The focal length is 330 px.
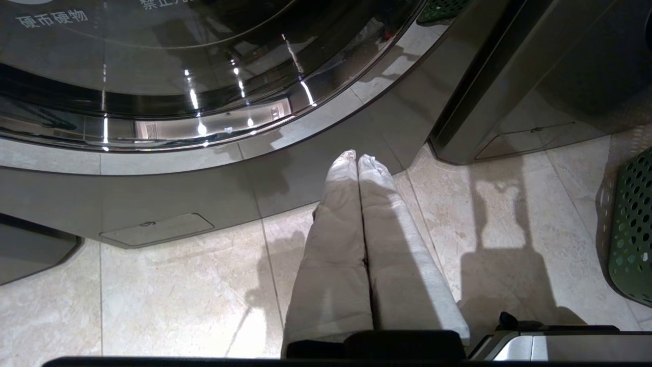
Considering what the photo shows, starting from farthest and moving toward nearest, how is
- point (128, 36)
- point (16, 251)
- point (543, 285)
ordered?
point (543, 285) > point (16, 251) > point (128, 36)

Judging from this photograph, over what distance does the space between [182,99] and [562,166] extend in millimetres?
800

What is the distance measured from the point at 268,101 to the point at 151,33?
13.1 cm

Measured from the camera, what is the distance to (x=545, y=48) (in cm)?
40.9

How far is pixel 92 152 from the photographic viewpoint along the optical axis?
1.029 ft

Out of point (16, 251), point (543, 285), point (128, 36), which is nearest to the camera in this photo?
point (128, 36)

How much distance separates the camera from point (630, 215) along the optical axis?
2.182 ft

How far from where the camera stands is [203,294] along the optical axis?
650 millimetres

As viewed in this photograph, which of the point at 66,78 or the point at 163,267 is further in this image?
the point at 163,267

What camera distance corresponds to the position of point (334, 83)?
0.343m

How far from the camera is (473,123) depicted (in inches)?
22.88

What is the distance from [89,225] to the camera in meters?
0.497

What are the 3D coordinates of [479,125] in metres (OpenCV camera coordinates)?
(0.269, -0.108, 0.584)

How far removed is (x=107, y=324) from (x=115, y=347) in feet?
0.156

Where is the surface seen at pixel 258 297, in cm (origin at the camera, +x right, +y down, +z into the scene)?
(-13.4, 21.6, 64.8)

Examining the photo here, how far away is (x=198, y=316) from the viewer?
2.086 feet

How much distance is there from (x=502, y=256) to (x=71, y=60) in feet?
2.427

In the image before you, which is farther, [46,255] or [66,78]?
[46,255]

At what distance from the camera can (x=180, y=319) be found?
2.081 feet

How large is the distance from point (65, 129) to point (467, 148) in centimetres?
63.2

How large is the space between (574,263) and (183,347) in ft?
2.592

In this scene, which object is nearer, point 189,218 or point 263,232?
point 189,218

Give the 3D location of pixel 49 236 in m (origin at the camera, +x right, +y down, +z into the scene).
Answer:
(-0.501, 0.090, 0.593)
